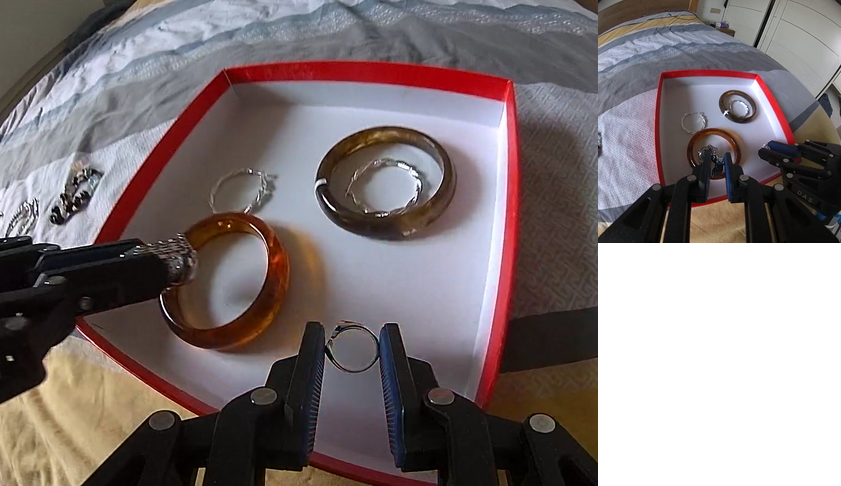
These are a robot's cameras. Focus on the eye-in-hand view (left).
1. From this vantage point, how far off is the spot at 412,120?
Around 19.4 centimeters.
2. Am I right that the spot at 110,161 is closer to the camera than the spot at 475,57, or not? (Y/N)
N.
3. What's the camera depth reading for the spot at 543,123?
Around 16.4 centimeters.
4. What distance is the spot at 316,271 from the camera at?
Around 16.3 centimeters.
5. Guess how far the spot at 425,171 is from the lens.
Around 17.2 centimeters.
